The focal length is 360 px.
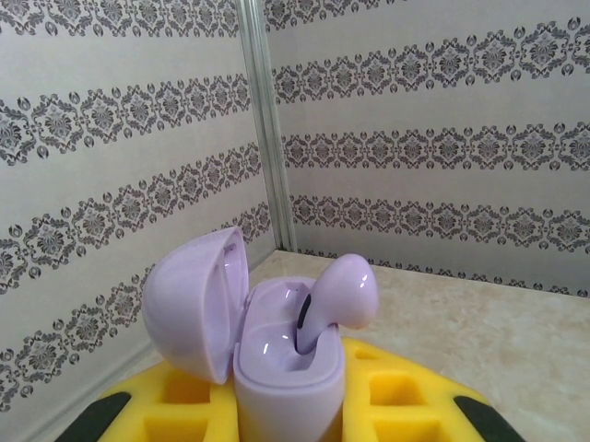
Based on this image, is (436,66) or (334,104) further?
(334,104)

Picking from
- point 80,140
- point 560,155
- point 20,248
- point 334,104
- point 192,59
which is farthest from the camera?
point 334,104

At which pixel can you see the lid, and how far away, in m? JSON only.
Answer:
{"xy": [193, 304], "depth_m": 0.058}

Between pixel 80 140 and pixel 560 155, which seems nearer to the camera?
pixel 80 140

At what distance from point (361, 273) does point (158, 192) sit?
1.814 feet

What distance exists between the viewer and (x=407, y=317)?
533mm

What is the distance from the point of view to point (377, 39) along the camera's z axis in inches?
23.44

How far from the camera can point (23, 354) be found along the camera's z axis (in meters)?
0.432

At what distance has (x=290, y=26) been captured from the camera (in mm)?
666

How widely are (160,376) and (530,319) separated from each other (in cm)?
56.0

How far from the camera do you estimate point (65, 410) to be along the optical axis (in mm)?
473

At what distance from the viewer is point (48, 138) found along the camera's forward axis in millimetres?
436

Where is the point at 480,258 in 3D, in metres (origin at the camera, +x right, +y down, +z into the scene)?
(0.343, 0.061, 0.643)

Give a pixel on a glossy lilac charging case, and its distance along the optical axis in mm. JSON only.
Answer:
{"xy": [277, 373], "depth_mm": 60}

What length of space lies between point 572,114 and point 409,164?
237 mm

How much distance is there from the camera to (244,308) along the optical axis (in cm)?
8.5

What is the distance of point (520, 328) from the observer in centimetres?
47.8

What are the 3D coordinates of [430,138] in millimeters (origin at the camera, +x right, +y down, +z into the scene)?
(241, -145, 612)

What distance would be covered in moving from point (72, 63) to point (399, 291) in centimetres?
57.0
